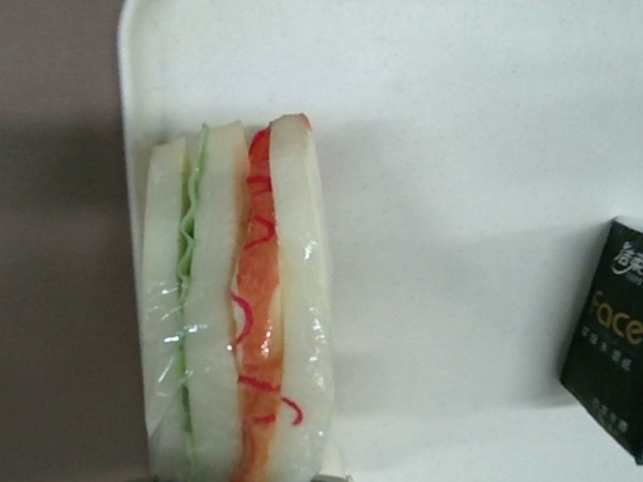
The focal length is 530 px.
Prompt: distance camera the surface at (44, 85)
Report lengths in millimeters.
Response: 183 mm or so.

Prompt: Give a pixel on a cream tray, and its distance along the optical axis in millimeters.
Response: (490, 83), 195 mm

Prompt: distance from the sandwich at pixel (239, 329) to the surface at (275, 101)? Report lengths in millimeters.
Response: Around 100 mm, point to point.

